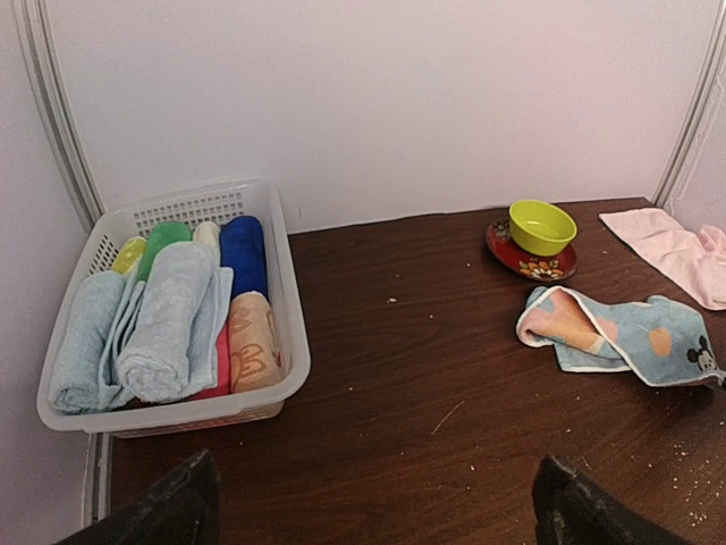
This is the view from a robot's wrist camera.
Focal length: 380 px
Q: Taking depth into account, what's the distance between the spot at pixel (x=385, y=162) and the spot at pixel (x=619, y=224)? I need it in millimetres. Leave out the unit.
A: 504
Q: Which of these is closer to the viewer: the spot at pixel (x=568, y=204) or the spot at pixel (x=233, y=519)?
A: spot at pixel (x=233, y=519)
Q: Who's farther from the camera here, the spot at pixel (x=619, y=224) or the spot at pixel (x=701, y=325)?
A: spot at pixel (x=619, y=224)
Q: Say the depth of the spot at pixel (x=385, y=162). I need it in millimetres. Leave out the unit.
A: 560
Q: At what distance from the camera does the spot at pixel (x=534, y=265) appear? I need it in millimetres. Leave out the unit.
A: 548
